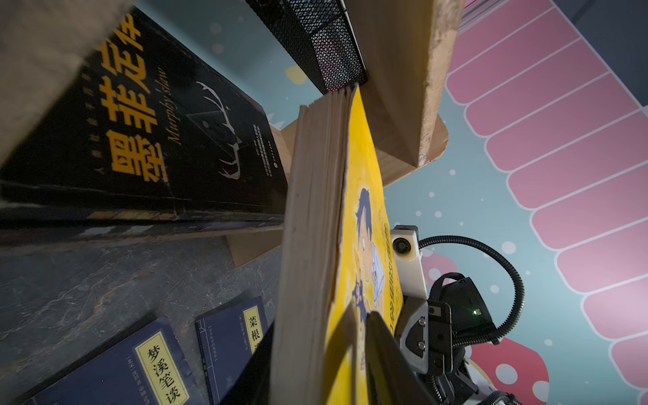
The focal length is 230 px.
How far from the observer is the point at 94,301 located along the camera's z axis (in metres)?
0.275

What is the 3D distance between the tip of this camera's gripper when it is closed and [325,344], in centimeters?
4.1

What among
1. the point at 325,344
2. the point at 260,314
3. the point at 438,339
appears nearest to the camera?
the point at 325,344

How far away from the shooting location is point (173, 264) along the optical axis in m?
0.376

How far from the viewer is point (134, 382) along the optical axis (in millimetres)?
265

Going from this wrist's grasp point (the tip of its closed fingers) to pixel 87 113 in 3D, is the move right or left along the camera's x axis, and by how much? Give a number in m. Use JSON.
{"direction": "left", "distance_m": 0.114}

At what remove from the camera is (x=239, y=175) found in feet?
0.652

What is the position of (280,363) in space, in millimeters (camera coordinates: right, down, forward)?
(-12, 40, 57)

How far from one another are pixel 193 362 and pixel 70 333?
15.1 cm

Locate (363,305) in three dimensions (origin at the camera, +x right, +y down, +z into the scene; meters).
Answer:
(0.014, 0.042, 0.092)

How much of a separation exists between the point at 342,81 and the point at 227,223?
32.6cm

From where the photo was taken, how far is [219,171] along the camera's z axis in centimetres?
17.7

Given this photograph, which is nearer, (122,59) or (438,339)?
(122,59)

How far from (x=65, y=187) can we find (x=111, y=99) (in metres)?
0.056

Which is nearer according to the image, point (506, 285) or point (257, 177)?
point (257, 177)

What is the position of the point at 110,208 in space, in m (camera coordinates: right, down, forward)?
(-0.100, 0.005, 0.103)

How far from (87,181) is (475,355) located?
0.826 metres

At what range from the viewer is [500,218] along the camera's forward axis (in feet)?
1.988

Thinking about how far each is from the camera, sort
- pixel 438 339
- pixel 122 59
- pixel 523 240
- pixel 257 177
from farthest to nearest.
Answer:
1. pixel 523 240
2. pixel 438 339
3. pixel 257 177
4. pixel 122 59

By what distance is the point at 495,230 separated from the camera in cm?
60.8

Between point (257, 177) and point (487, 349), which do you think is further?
point (487, 349)

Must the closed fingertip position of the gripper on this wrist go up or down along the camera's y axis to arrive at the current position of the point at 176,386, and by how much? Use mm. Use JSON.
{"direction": "down", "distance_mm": 182}

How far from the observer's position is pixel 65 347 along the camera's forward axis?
241mm

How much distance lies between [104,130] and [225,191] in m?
0.076

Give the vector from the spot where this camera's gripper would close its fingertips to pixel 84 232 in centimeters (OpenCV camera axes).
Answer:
(-11.8, -3.4, 1.5)

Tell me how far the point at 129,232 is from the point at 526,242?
779 mm

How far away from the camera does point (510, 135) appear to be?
0.608m
